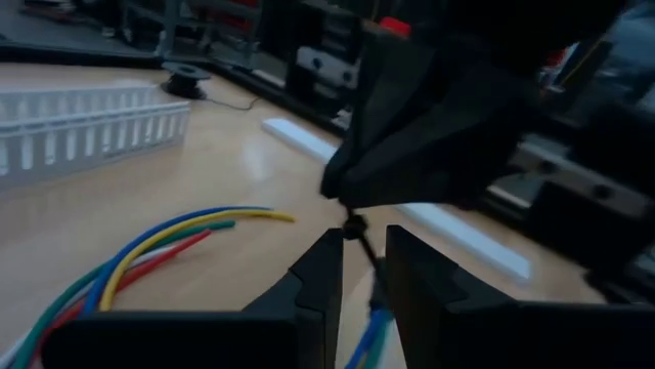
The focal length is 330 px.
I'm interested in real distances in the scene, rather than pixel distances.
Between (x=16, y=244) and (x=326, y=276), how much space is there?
0.712 ft

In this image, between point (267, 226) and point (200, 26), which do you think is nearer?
point (267, 226)

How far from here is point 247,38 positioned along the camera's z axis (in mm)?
3858

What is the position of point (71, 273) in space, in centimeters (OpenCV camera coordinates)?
(-14.8, 4.9, 18.7)

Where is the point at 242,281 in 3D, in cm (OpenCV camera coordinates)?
(-6.0, 6.4, 22.7)

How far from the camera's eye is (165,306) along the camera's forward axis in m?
0.190

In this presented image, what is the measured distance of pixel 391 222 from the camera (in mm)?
375

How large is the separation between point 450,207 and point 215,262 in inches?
13.62

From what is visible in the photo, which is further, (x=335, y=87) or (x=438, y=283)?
(x=335, y=87)

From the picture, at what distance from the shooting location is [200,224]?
10.11 inches

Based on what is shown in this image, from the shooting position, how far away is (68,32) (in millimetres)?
2939

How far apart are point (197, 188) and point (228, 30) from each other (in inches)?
161.57

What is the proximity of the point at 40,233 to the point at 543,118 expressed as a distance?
0.279 metres

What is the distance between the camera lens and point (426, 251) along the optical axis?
0.084 m

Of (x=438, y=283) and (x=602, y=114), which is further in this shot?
(x=602, y=114)

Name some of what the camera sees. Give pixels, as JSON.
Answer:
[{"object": "zip tie", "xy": [360, 238]}]

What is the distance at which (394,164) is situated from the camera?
10.2 centimetres

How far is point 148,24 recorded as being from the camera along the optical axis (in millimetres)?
3294
